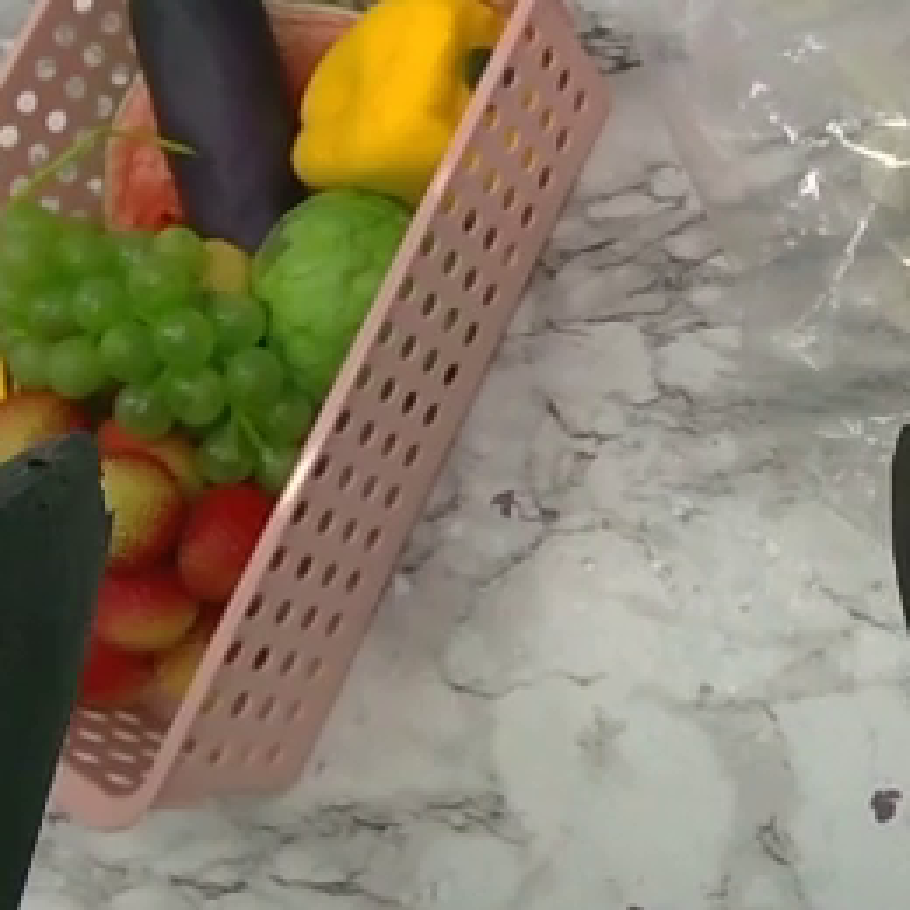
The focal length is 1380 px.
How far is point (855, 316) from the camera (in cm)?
43.5
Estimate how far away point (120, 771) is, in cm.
40.6
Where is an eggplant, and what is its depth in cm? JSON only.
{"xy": [201, 26], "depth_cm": 48.8}
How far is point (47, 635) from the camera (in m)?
0.130
